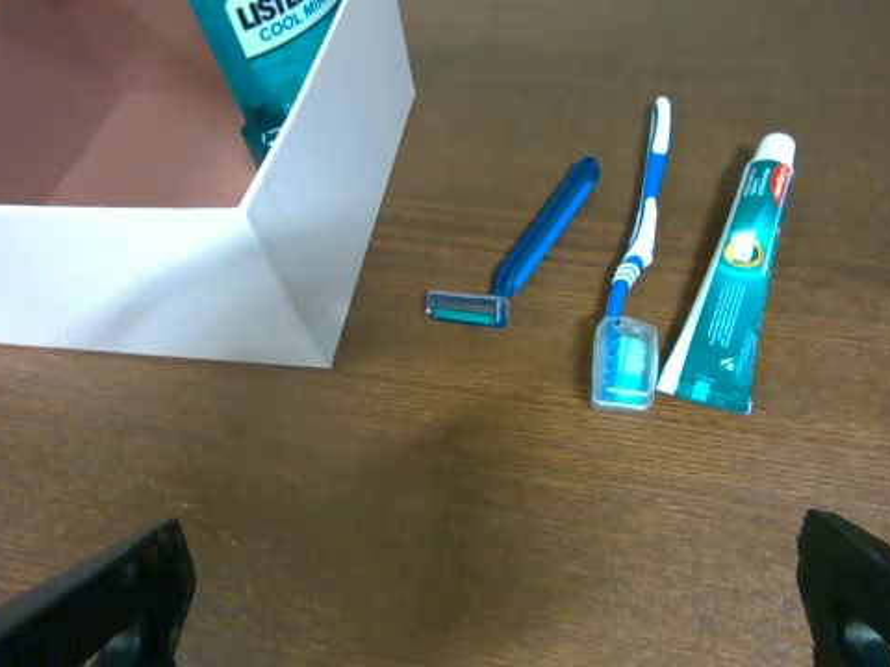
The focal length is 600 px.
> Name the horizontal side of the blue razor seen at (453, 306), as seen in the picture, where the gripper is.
Right.
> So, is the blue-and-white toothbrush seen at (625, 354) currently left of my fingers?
No.
